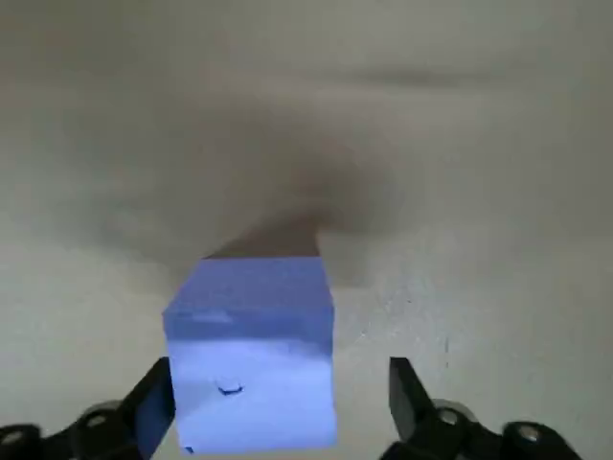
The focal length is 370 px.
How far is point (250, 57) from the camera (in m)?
0.162
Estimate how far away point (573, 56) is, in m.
0.167
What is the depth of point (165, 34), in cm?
15.8
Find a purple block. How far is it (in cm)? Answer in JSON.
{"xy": [254, 355], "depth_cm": 12.4}
